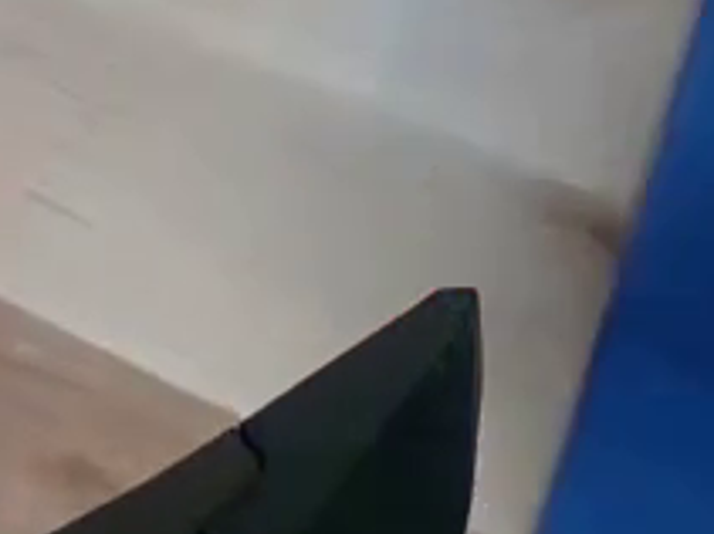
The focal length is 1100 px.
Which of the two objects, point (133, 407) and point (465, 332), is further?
point (133, 407)

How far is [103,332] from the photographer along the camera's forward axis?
0.157 meters

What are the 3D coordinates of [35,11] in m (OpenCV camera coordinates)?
(-0.041, -0.034, 0.152)

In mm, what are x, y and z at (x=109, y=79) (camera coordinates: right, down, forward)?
(-30, -24, 148)

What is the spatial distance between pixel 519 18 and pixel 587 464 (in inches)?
1.90

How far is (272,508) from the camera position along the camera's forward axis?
6.8 centimetres

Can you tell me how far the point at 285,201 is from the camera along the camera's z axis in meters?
0.138

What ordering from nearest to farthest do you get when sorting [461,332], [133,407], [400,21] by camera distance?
[461,332]
[400,21]
[133,407]

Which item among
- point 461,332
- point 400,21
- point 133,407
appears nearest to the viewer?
point 461,332

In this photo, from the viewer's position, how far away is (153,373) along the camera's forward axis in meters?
0.154

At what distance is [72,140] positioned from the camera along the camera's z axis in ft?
0.503

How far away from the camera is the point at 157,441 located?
156 mm

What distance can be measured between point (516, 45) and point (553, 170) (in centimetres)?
1.5

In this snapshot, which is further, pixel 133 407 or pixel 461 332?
pixel 133 407

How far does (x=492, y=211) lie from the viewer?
125 millimetres

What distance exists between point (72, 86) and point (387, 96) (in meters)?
0.046

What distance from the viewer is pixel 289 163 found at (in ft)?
0.450

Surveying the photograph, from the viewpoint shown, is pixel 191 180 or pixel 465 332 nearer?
pixel 465 332

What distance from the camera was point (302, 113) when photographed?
0.135m

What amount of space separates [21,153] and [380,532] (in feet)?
0.320

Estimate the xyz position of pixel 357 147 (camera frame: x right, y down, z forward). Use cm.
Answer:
(0.0, -1.4, 13.2)

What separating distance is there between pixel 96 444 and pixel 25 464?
1.3 cm
